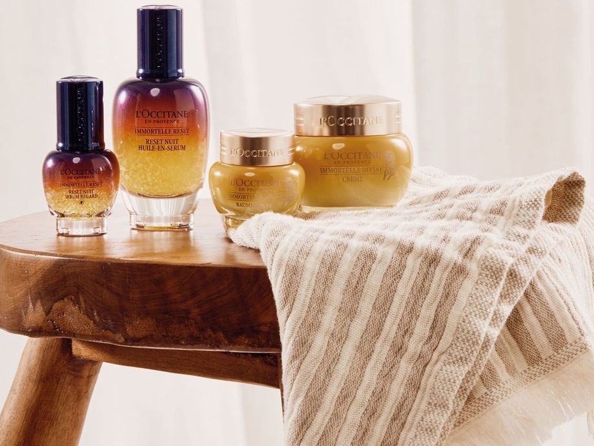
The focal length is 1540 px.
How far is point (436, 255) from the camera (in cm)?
66.0
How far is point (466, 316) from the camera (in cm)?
64.2
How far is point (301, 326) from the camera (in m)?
0.656
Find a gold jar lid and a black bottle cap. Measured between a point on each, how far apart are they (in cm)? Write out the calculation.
Gold jar lid: at (348, 115), depth ≈ 76.3 cm
Black bottle cap: at (80, 114), depth ≈ 76.6 cm
Gap across the image ≈ 13.3 cm
Depth gap = 76.6 - 76.3 = 0.3 cm
Distance = √(gap across the image² + depth gap²) = √(13.3² + 0.3²) = 13.3 cm
